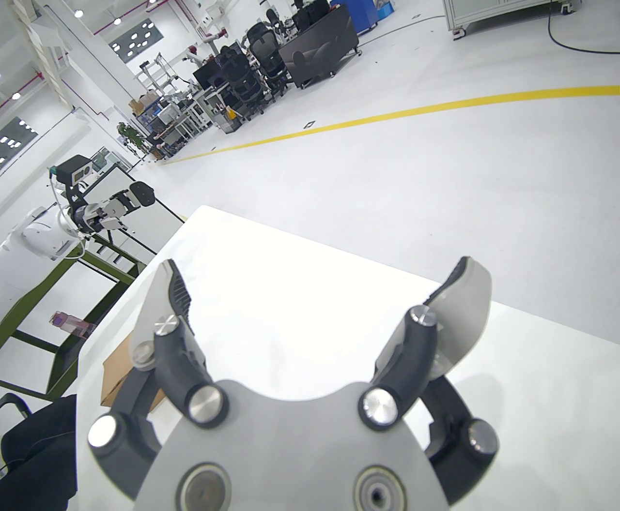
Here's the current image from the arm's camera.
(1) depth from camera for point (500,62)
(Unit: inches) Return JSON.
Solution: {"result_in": 58.8}
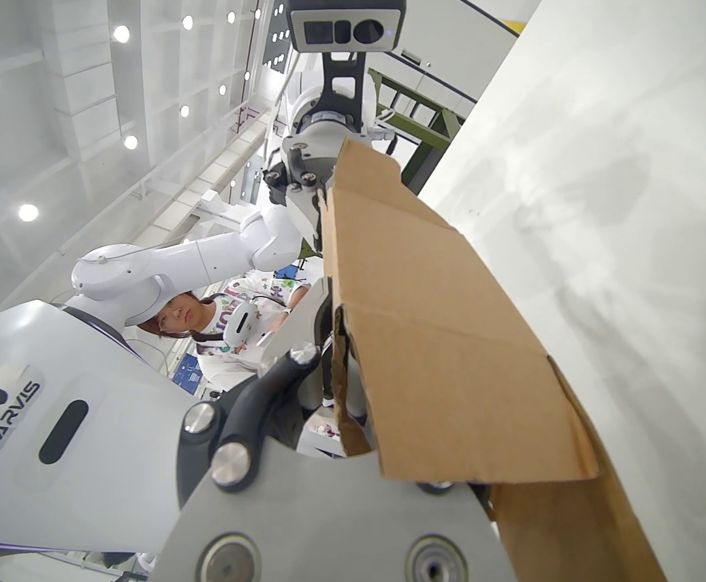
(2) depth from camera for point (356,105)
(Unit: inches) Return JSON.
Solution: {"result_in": 8.9}
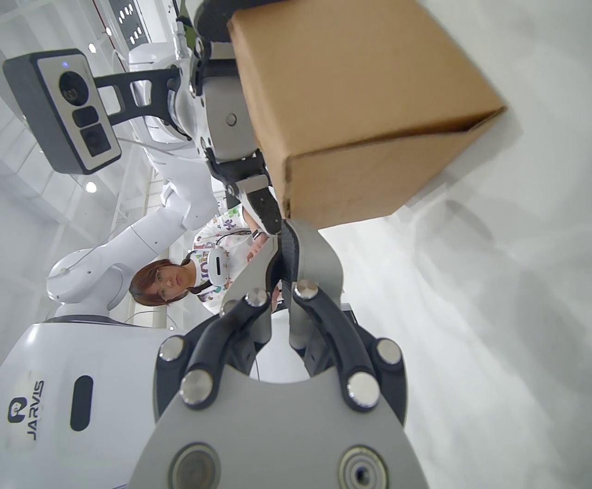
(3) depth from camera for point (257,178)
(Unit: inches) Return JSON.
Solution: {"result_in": 6.8}
